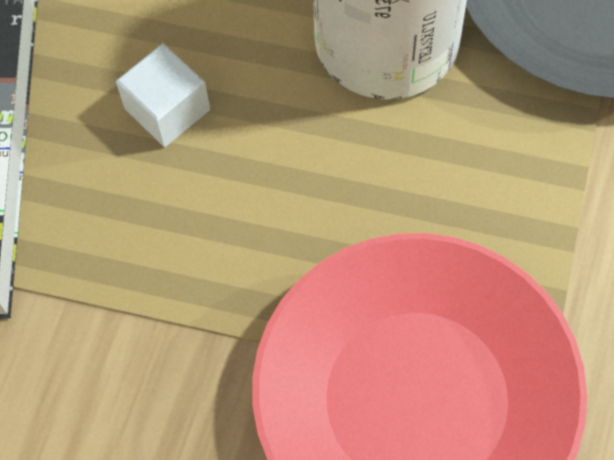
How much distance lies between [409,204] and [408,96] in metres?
0.057

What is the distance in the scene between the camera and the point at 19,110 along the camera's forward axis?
2.093 ft

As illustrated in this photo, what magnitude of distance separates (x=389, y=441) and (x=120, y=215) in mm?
172

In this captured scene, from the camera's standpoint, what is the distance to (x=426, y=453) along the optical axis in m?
0.572

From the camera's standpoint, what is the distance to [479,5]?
25.40 inches

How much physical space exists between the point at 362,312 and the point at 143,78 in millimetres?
156

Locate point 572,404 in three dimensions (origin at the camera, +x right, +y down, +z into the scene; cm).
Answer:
(11.7, 7.7, 56.1)

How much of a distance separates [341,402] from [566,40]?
0.224 metres

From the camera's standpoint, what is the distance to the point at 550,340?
576 mm

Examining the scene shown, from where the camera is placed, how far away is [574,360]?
568mm

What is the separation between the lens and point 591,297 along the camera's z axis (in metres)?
0.605

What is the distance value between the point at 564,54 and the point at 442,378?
7.17 inches

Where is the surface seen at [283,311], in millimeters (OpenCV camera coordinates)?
(-11, 37, 580)

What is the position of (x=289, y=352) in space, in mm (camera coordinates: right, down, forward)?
(-8, 56, 580)

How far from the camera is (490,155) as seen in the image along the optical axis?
63.4cm

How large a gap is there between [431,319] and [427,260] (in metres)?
0.028

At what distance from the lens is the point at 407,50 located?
23.59 inches

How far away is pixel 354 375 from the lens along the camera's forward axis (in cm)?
58.7
